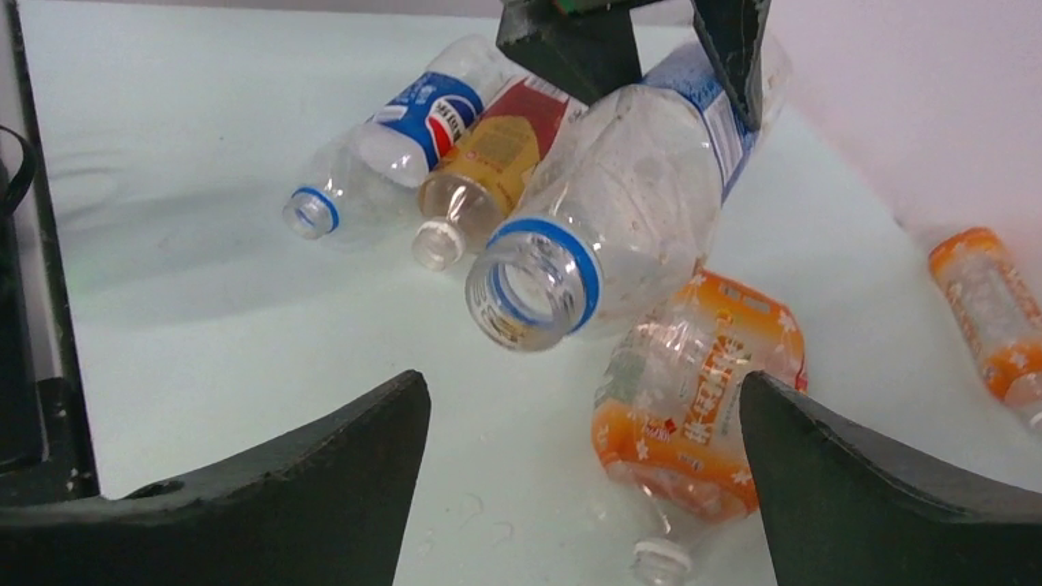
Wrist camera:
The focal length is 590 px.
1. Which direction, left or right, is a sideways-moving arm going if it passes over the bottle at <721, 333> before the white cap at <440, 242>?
left
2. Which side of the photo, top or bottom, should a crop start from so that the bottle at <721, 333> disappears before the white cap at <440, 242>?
bottom
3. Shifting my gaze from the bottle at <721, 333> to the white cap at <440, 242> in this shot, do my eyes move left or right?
left
